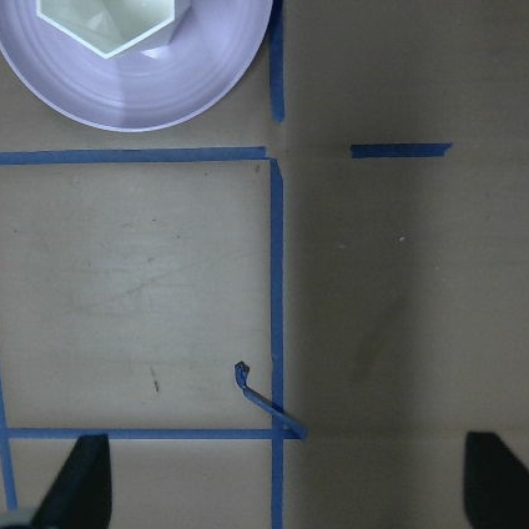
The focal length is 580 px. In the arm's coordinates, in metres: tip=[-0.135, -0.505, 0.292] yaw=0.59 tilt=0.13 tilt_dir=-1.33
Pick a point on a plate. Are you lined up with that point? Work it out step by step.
Plate: at (157, 89)
Where the gripper would land: (278, 217)
Gap right in the picture ≈ -0.089 m
Gap up in the picture ≈ 0.098 m
Picture right, in the arm's axes = (cos(yaw), sin(yaw)) = (cos(0.59), sin(0.59)) = (0.831, 0.556)
Picture up, in the arm's axes = (-sin(yaw), cos(yaw)) = (-0.556, 0.831)
Move = gap right × picture right + gap up × picture up = -0.089 × (0.831, 0.556) + 0.098 × (-0.556, 0.831) = (-0.128, 0.032) m
New position = tip + move = (-0.135, -0.505) + (-0.128, 0.032) = (-0.263, -0.473) m
Length of the move = √((-0.128)² + 0.032²) = 0.132 m
Lined up (within 0.02 m)? 0.132 ≥ 0.02, so no
